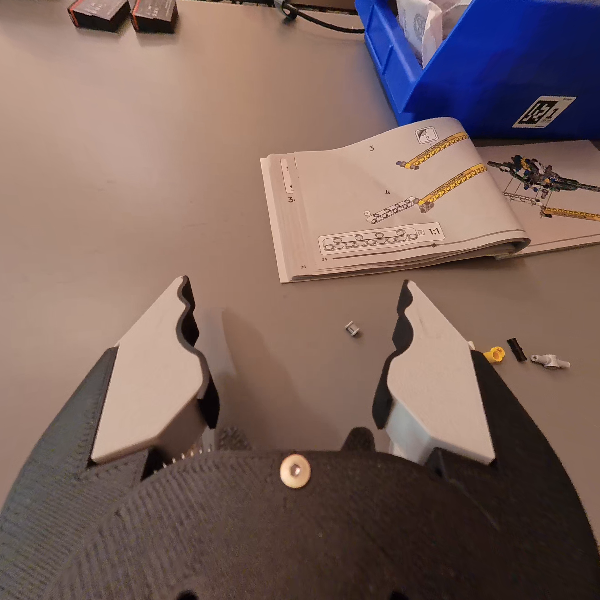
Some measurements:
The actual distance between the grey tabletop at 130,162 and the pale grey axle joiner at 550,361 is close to 352 millimetres.
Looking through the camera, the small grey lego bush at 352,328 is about 169 millimetres away.
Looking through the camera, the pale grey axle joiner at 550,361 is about 173 millimetres away.
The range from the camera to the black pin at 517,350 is 176 millimetres.
